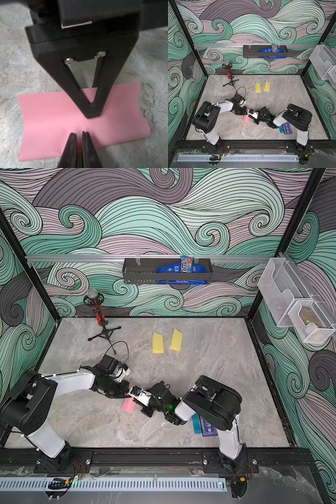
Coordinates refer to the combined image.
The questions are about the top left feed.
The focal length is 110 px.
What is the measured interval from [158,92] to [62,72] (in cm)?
12.8

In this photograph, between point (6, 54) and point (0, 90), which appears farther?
point (6, 54)

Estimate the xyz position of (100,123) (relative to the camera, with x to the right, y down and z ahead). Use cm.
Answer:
(1.6, 3.6, 10.9)

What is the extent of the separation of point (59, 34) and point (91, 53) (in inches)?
0.83

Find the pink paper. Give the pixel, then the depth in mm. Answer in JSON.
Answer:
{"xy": [50, 117], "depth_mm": 108}

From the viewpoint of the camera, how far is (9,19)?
0.196 metres

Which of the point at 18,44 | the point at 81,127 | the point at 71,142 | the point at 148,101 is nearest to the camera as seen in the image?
the point at 71,142

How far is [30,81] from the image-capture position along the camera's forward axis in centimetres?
13.4

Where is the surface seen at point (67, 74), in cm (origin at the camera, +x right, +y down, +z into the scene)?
(-1.1, -0.6, 7.5)

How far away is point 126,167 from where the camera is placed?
3.87 inches

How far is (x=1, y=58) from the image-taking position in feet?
0.487

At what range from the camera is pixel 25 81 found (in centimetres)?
13.4

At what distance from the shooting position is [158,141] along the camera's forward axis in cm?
11.2

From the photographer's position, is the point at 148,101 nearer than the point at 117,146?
No

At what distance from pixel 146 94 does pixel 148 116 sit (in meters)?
0.025

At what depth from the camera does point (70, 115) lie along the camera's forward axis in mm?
110

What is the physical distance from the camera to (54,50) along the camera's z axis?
60 millimetres

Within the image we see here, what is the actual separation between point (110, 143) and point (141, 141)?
0.031 metres
